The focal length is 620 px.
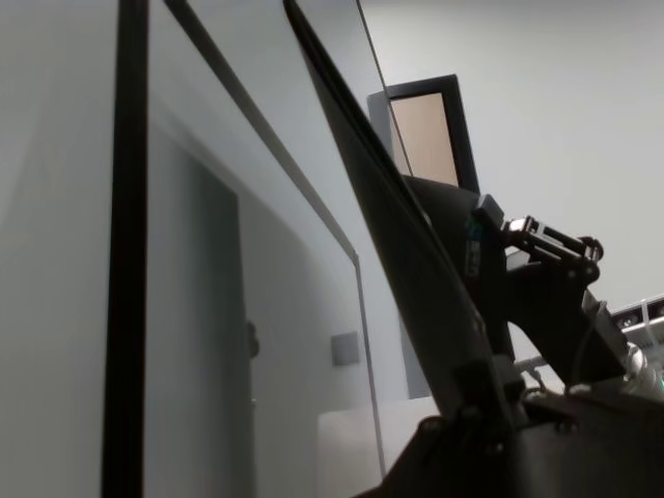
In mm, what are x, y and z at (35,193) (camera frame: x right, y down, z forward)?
(-63, -14, 131)

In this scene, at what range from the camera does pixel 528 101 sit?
1.856 meters

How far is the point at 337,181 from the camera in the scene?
1.499 ft

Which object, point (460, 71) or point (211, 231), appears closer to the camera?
point (211, 231)

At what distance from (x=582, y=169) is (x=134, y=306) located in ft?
5.853

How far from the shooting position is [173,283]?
7.18 inches

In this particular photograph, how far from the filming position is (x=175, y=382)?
0.174 m

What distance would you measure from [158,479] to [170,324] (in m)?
0.042

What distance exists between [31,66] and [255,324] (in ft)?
0.425

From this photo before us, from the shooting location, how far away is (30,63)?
0.137 m

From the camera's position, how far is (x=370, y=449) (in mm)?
407

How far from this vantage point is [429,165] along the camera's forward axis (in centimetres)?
181.0

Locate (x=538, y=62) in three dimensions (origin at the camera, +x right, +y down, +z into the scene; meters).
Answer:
(0.600, -0.596, 1.893)

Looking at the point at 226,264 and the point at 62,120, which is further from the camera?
the point at 226,264

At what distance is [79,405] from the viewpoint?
13.3 cm

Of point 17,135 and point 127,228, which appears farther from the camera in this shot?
point 127,228

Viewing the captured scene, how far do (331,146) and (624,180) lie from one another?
1511mm

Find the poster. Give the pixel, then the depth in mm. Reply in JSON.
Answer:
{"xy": [424, 133], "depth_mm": 1847}
